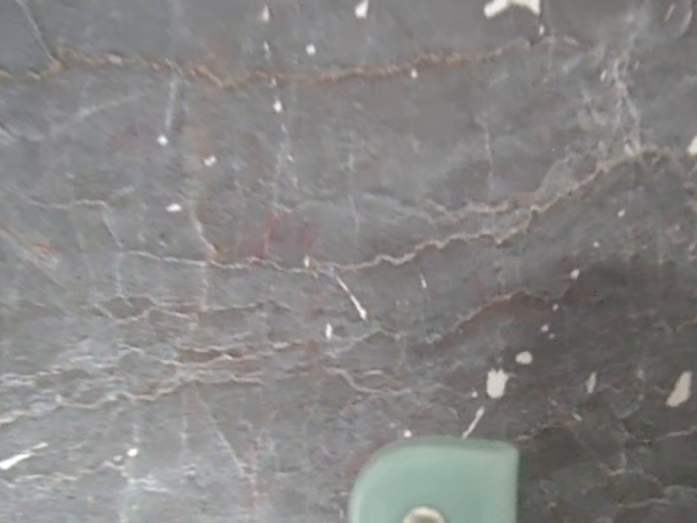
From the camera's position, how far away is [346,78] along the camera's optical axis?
0.472 feet

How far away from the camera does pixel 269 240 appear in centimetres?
14.1

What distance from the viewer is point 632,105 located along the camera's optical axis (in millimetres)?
133

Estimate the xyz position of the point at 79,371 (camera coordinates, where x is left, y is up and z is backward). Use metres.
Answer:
(0.054, -0.023, -0.144)

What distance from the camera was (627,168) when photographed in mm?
131

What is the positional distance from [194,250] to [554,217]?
73 millimetres

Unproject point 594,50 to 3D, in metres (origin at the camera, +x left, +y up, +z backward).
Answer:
(-0.049, 0.038, -0.136)

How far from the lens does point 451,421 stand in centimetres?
12.9

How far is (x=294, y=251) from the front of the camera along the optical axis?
0.459 ft

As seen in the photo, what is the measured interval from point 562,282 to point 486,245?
0.017 meters

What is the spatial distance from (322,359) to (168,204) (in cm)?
4.3

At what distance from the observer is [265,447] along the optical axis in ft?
0.441

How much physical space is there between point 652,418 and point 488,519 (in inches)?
2.43

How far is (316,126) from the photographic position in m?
0.143

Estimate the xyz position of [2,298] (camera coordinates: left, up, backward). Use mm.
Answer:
(70, -9, -149)

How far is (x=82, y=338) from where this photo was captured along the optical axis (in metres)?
0.145

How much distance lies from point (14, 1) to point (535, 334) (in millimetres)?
124

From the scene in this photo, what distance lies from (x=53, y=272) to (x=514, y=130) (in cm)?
9.8
